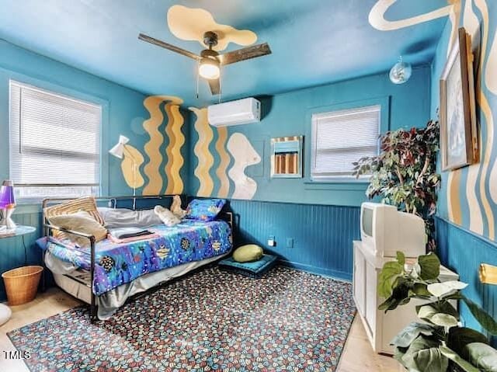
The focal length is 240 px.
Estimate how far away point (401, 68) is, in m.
2.346
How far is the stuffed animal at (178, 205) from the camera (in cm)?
389.8
